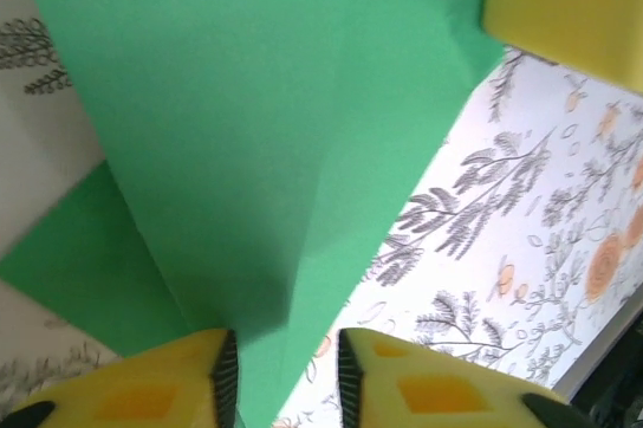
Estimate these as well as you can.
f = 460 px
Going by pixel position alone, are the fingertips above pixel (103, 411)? Yes.
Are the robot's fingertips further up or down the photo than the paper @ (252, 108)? Down.
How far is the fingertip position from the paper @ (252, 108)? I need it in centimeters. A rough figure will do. Approx. 5cm.
